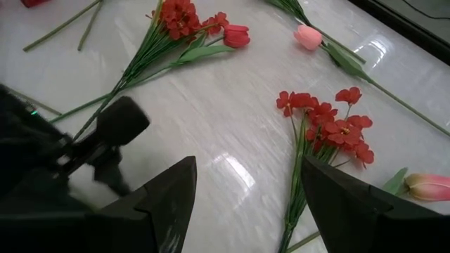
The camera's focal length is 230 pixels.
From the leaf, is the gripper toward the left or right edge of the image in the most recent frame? left
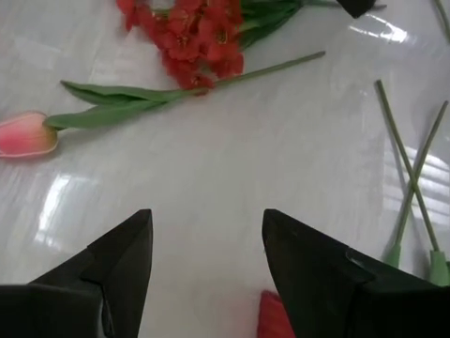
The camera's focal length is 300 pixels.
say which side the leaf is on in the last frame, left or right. left
